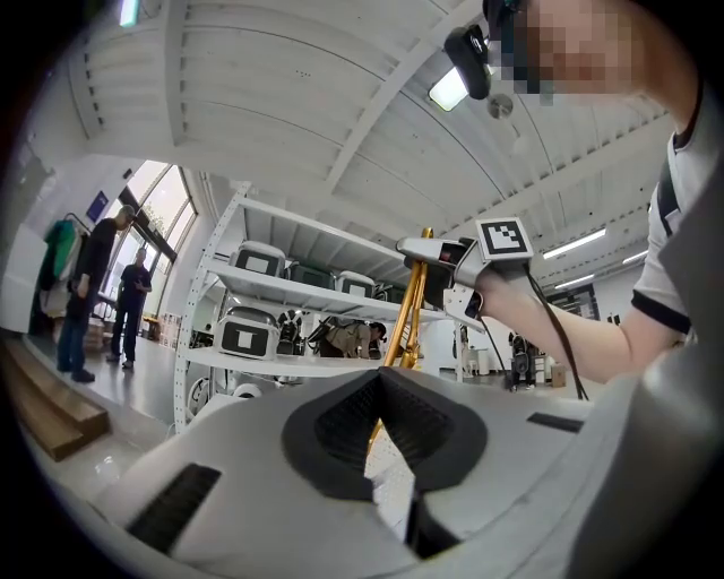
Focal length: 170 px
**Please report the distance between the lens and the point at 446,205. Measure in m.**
1.988 m

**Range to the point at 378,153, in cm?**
141.0 cm

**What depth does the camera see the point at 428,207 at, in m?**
2.067 m

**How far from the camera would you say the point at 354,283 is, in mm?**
1210 mm

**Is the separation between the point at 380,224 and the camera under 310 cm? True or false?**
True

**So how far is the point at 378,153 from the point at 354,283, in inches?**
51.4 in

